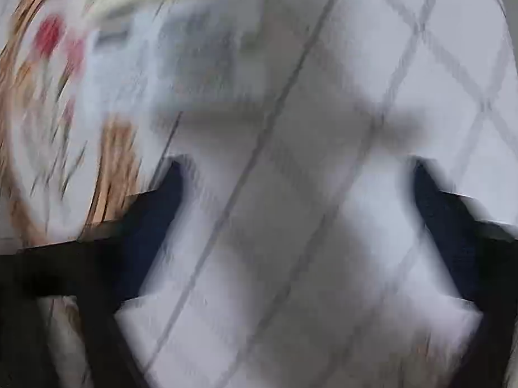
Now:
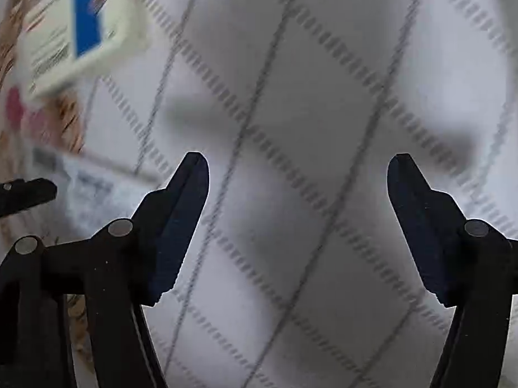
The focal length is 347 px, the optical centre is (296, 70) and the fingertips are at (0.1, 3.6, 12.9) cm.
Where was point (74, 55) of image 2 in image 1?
out of view
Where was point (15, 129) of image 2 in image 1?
[44, 60]
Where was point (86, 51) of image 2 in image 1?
out of view
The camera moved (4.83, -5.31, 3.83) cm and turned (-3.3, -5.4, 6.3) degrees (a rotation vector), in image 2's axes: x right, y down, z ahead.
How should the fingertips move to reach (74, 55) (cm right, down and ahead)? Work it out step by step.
Match in image 1: out of view, so can't triangulate
Depth ≈ 19.0 cm
Right of the camera ≈ -14.3 cm
Down from the camera ≈ -1.0 cm
From the fingertips = (right, down, depth) − fingertips = (-14.3, -1.0, 19.0) − (0.1, 3.6, 12.9) = (-14.4, -4.6, 6.1) cm
Between the fingers? no
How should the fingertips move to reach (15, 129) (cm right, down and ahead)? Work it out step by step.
Match in image 1: (44, 60)
Lens distortion: too large to triangulate
Depth ≈ 22.1 cm
Right of the camera ≈ -24.1 cm
Down from the camera ≈ 5.1 cm
From the fingertips = (right, down, depth) − fingertips = (-24.1, 5.1, 22.1) − (0.1, 3.6, 12.9) = (-24.2, 1.5, 9.2) cm
Between the fingers? no
